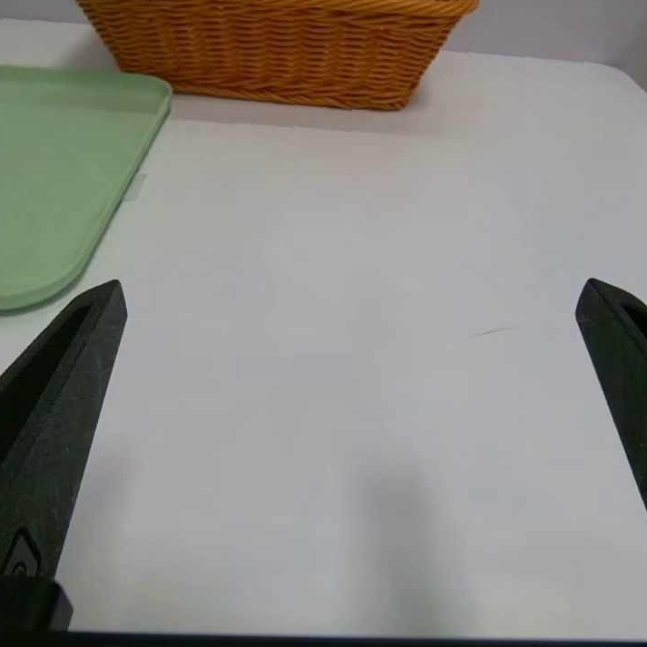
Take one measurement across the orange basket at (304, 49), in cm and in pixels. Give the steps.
Real size: about 23.4 cm
Opposite edges: (111, 51), (436, 51)
Size in the image = 436 - 111 = 325 px
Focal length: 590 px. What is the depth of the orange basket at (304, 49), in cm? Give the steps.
Distance = focal length * real size / size in the image = 590 * 23.4 / 325 = 42.5 cm
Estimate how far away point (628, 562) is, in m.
0.189
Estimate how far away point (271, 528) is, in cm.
19.1
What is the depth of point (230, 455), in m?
0.211
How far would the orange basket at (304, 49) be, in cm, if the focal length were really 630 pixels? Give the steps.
Distance = focal length * real size / size in the image = 630 * 23.4 / 325 = 45.4 cm
